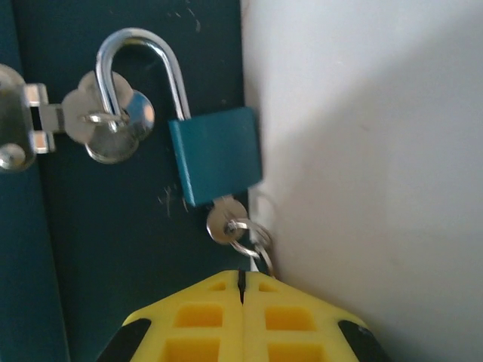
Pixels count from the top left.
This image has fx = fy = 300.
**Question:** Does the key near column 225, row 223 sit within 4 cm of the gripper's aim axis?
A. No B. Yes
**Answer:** B

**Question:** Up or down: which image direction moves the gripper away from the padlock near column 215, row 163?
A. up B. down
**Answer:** B

